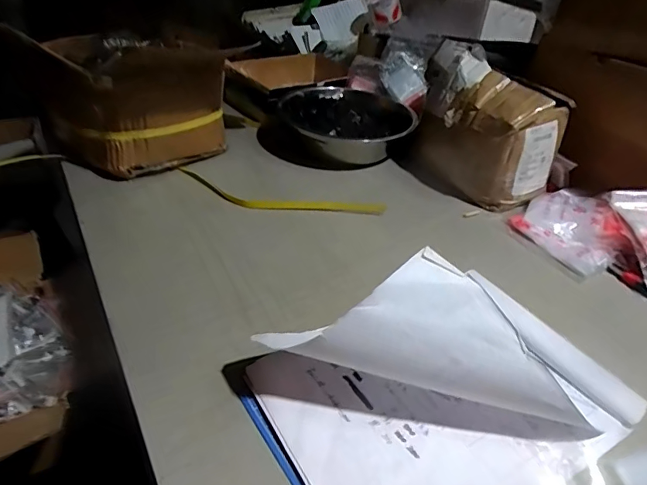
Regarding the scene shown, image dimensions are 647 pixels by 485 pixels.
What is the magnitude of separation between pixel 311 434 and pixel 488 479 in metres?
0.14

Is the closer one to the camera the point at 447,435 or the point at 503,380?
the point at 503,380

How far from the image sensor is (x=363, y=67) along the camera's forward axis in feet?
2.86

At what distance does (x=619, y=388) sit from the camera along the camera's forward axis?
438 millimetres

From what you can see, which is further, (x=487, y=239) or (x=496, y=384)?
(x=487, y=239)

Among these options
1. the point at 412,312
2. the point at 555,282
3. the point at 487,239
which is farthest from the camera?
the point at 487,239

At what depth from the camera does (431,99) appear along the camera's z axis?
2.379 ft

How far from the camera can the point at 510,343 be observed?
347mm

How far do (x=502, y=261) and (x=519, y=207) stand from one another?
139 millimetres

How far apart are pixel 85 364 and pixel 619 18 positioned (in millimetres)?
829

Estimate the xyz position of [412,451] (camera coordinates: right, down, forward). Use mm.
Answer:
(73, 172, 378)

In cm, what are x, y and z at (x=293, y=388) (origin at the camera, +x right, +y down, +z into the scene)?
(-2.8, 13.2, 41.1)

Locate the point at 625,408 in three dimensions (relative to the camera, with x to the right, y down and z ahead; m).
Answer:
(0.275, 0.151, 0.426)

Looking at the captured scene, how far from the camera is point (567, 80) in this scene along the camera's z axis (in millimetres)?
714

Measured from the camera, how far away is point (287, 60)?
98.8cm

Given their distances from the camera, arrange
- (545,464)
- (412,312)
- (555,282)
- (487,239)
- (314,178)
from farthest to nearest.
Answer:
1. (314,178)
2. (487,239)
3. (555,282)
4. (545,464)
5. (412,312)

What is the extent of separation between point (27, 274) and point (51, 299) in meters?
0.09

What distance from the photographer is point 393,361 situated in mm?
350

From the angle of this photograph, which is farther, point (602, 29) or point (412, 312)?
point (602, 29)

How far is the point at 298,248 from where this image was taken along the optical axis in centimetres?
56.7

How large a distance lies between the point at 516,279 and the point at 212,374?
384 millimetres

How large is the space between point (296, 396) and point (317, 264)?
183mm

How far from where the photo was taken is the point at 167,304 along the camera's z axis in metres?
0.50
